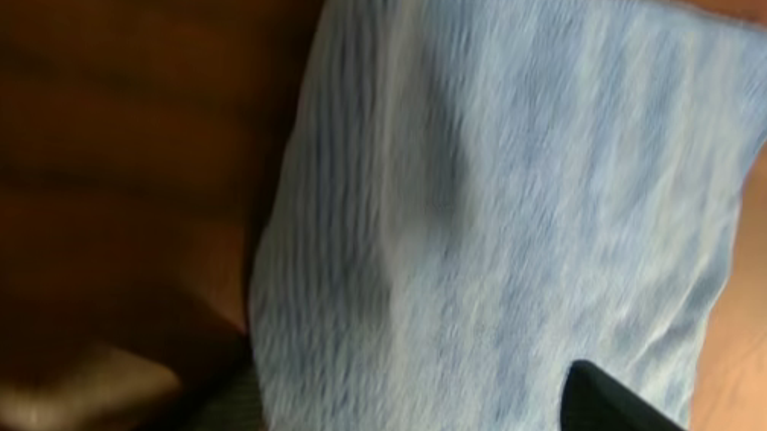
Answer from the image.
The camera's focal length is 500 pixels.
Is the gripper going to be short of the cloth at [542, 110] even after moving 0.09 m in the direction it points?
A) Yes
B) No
B
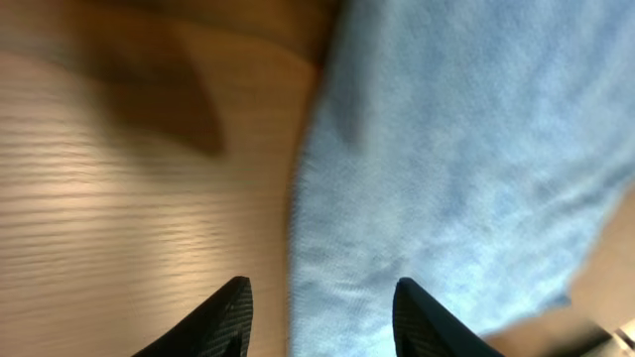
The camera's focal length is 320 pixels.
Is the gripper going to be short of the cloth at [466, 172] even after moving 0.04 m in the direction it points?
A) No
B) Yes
B
